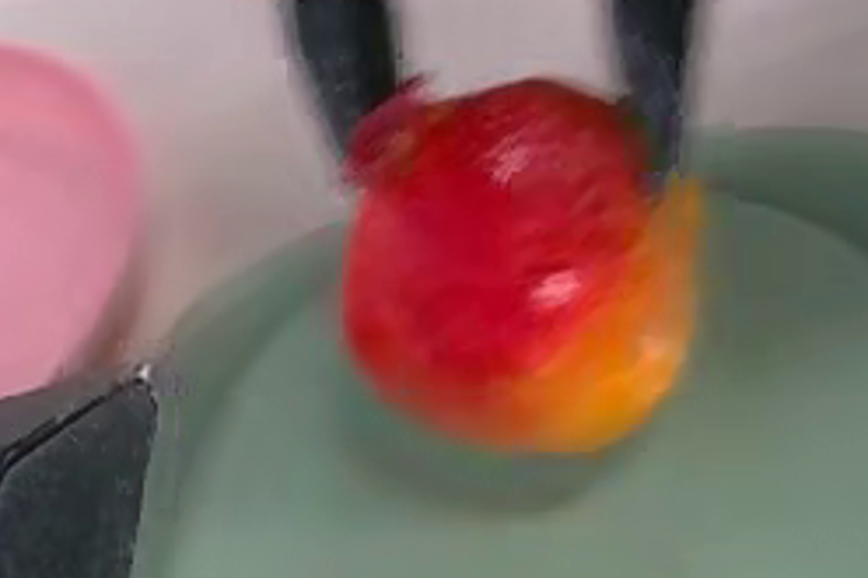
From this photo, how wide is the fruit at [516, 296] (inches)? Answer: 2.6 in
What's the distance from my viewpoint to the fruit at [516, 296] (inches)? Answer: 9.5 in
